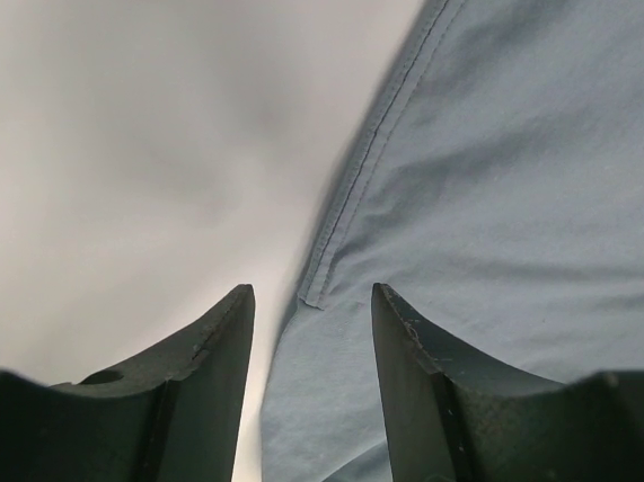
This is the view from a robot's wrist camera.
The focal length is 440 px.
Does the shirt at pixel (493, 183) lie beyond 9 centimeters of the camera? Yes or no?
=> Yes
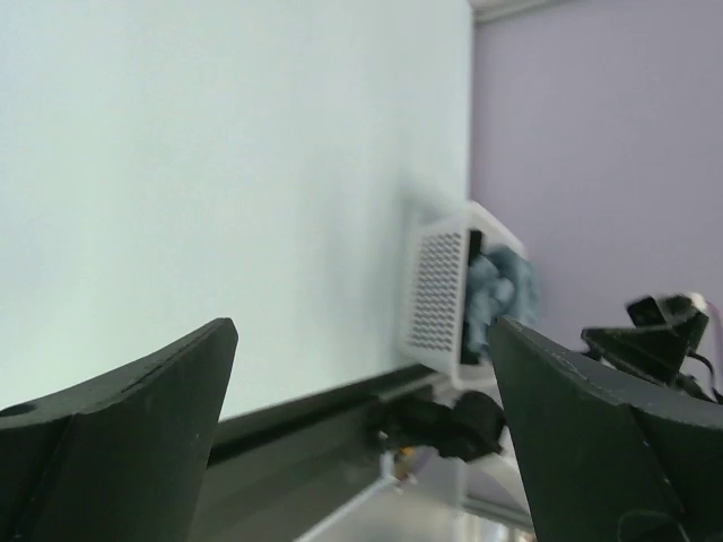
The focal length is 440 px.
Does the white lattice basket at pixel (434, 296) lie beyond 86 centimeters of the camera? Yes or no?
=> No
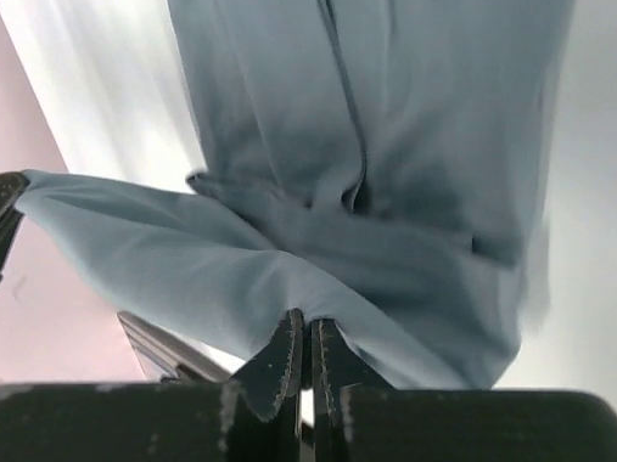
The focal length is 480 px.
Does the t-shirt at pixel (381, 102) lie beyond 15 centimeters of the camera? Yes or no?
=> Yes
